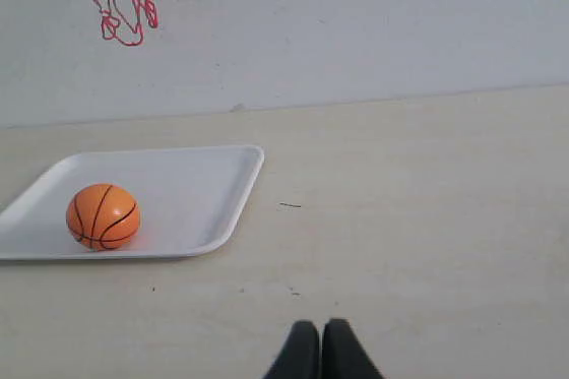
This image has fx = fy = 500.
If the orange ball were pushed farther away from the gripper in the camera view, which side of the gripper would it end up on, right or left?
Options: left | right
left
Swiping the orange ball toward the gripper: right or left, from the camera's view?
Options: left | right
right
